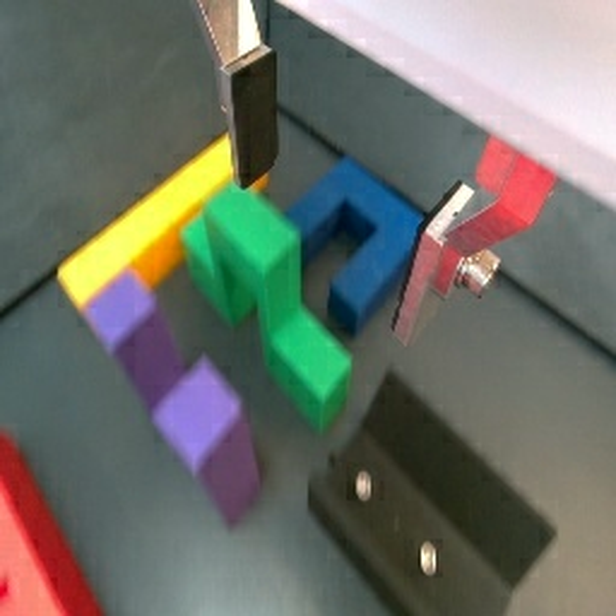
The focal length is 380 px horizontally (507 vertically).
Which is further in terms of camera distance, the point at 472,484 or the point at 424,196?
the point at 424,196

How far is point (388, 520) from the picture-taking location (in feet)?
0.809

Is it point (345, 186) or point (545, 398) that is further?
point (345, 186)

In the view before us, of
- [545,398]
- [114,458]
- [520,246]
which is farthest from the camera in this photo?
[520,246]

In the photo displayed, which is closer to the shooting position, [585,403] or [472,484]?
[472,484]

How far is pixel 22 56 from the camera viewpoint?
31.8 centimetres

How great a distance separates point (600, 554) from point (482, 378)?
108 mm

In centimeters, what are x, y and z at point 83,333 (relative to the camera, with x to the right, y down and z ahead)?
(-18.4, 1.4, 31.7)

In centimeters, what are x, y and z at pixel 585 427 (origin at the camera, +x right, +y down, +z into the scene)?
(21.5, 6.6, 28.1)

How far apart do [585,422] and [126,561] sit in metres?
0.336

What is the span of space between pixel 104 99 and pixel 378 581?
1.243 feet

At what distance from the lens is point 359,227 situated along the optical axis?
0.348 metres

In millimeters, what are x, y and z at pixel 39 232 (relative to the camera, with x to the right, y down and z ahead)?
(-231, -52, 331)

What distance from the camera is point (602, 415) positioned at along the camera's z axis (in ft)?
0.935

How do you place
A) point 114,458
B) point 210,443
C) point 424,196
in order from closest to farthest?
point 210,443, point 114,458, point 424,196

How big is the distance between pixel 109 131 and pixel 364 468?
326mm

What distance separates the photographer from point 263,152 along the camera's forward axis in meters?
0.148

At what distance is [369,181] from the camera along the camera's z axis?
0.353 metres

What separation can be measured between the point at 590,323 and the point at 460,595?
0.662ft

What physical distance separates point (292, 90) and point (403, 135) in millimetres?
145

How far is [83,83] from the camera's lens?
0.344 meters

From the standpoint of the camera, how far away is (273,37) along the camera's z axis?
44.5 centimetres

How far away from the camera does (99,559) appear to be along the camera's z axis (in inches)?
9.52
